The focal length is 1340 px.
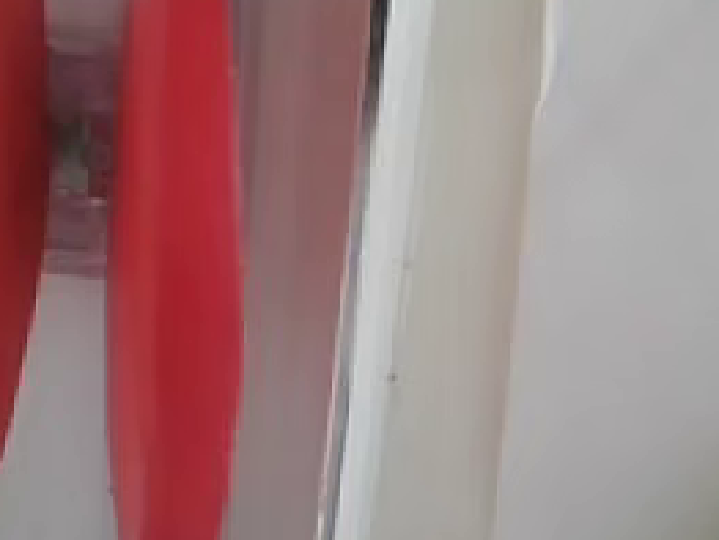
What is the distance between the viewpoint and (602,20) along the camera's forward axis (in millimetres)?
199

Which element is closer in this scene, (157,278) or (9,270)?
(157,278)

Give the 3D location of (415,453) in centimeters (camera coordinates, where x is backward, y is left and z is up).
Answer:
(-22.7, -0.9, -3.0)

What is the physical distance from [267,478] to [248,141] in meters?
0.059

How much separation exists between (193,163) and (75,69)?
7.8 cm

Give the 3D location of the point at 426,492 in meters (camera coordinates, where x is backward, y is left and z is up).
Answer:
(-0.230, -0.011, -0.037)

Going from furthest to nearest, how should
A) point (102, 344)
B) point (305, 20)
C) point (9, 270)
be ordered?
point (102, 344) → point (305, 20) → point (9, 270)

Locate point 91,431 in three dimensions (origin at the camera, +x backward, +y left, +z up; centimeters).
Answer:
(-22.5, 4.4, -2.7)

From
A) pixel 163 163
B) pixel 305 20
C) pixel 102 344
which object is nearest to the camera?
pixel 163 163

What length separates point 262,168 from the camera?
0.679 ft

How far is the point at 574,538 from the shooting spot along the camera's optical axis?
0.768 ft

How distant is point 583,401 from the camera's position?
8.82 inches

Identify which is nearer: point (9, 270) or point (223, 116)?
point (223, 116)

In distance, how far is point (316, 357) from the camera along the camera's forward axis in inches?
8.61

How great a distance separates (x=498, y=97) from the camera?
0.204m

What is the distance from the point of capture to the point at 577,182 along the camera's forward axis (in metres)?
0.209

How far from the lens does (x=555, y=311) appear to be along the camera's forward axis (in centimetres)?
21.8

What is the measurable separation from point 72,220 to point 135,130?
0.074 meters

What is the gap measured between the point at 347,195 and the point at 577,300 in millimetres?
41

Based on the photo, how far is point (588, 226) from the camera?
0.212 meters

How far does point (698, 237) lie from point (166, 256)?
0.112 metres

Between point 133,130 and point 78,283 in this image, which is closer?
point 133,130
